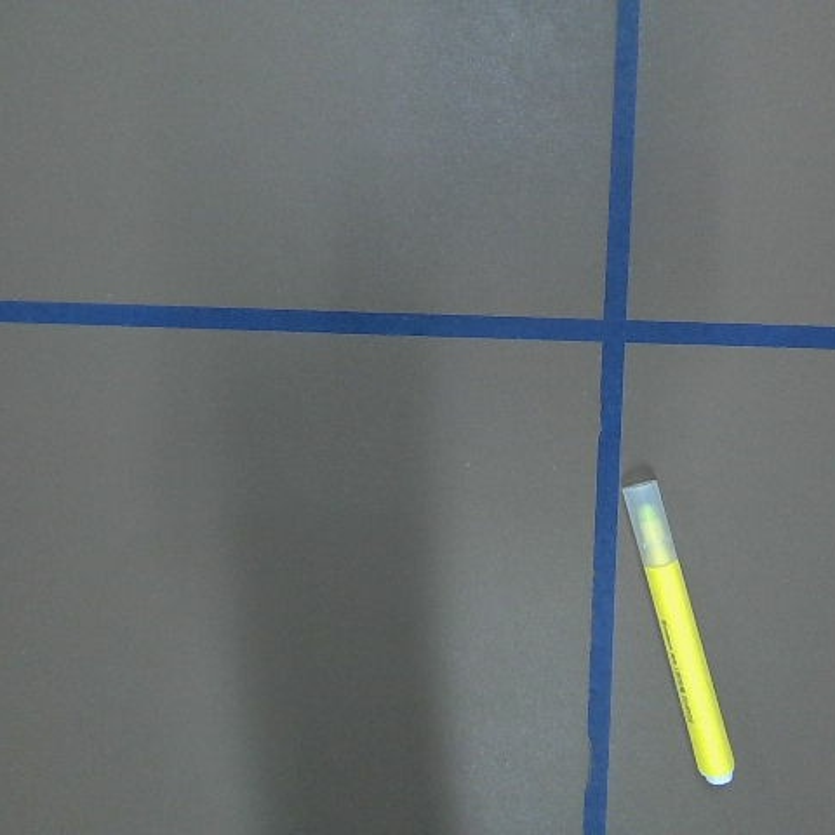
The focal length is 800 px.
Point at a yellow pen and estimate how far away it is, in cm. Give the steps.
Position in the image: (679, 635)
Edges: (638, 482), (721, 784)
Span in pixels = √((721 − 638)² + (784 − 482)²) = 313 px
Real span ≈ 13.7 cm
Depth = focal length × real span / span in pixels = 800 × 13.7 / 313 = 35.0 cm
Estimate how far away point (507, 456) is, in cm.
36.5
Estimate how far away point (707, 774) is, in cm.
35.4
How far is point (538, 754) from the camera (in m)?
0.37
